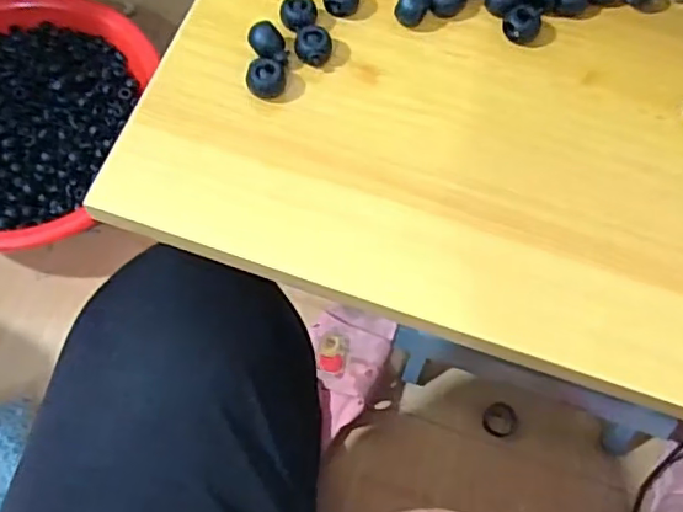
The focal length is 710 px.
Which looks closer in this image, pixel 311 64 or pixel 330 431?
pixel 311 64

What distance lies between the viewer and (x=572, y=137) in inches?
12.57

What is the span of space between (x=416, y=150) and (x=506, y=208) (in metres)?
0.047

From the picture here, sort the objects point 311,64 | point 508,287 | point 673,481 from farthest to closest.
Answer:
point 673,481 → point 311,64 → point 508,287

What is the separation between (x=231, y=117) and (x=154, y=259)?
90 mm

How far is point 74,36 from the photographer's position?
0.799m

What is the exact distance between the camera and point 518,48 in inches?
13.34

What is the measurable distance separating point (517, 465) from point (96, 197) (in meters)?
0.612

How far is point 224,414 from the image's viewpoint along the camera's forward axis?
13.14 inches

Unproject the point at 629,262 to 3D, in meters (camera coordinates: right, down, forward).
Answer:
(0.122, 0.003, 0.302)

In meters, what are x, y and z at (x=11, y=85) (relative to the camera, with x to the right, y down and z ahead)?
(-0.357, -0.185, 0.754)

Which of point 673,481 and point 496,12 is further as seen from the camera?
point 673,481

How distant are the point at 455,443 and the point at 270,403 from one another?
47.0 centimetres

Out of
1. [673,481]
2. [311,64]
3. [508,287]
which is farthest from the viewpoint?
[673,481]

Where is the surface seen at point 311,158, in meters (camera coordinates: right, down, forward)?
(-0.013, -0.044, 0.316)

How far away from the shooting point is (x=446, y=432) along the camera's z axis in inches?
30.50

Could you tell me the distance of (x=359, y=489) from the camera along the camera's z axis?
0.767 meters

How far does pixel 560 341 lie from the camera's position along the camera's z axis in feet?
0.947

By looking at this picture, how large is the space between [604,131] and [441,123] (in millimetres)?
74

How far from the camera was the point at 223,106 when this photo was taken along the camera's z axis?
1.060ft

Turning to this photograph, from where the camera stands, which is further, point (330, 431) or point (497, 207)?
point (330, 431)

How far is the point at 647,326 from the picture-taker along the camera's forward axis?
0.961ft

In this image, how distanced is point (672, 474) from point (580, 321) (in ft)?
1.637
